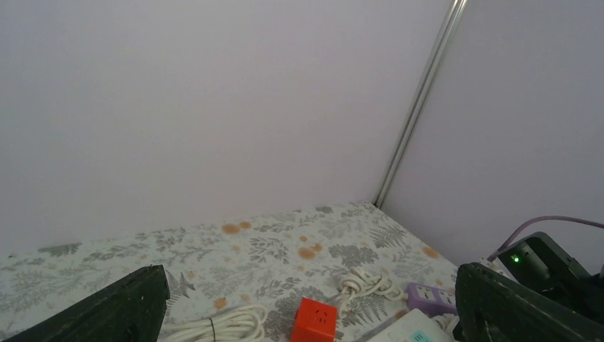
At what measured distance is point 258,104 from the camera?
24.61 inches

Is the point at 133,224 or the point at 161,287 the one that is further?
the point at 133,224

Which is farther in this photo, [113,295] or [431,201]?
[431,201]

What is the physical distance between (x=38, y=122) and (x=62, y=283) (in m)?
0.25

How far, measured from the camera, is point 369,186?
1.00 m

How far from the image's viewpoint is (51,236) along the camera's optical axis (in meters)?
0.52

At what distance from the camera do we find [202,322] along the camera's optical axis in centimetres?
43.3

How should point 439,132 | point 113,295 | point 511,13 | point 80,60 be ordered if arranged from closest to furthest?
point 113,295
point 80,60
point 511,13
point 439,132

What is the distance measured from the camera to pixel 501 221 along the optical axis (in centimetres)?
76.2

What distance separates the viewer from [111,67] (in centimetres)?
45.4

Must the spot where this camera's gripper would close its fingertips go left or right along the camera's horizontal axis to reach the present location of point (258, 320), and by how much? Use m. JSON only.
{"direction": "left", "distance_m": 0.071}

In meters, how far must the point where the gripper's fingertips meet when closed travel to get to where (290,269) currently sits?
0.56

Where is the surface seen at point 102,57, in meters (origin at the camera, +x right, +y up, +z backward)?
(-0.291, 0.163, -0.442)

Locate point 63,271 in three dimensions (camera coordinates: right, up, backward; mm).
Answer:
(-387, -163, -491)

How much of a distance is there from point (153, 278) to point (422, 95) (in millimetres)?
936

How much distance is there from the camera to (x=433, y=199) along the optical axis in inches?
35.60

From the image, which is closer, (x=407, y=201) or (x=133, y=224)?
(x=133, y=224)

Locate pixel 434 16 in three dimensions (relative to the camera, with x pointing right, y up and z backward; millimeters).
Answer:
(343, 400, -798)

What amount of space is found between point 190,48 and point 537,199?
0.80 metres

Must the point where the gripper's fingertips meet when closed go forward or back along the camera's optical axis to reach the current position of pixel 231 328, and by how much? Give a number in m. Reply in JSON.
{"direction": "forward", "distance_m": 0.355}

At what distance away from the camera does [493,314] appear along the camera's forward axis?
2.98 inches

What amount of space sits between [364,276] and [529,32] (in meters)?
0.67

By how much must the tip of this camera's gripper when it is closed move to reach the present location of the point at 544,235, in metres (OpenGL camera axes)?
(0.332, -0.056, -0.327)

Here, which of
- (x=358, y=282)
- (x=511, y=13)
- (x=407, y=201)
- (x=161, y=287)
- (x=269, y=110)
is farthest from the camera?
(x=407, y=201)

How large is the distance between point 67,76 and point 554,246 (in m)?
0.71

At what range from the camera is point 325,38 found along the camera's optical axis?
2.101ft

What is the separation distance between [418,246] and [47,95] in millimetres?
851
